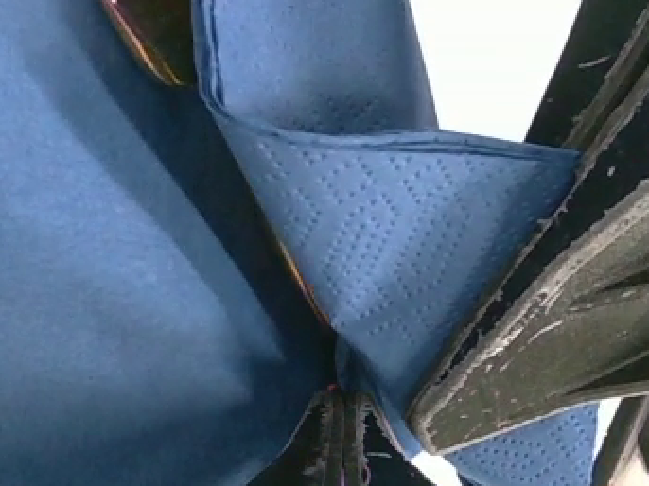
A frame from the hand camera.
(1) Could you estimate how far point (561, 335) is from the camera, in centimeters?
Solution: 11.8 cm.
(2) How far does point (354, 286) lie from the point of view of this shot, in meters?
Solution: 0.110 m.
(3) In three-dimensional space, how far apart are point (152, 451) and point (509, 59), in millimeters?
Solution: 128 mm.
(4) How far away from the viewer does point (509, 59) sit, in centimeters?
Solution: 18.6 cm.
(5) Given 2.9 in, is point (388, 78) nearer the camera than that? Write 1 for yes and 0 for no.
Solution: 0
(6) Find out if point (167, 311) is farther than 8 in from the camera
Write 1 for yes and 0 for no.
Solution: 0
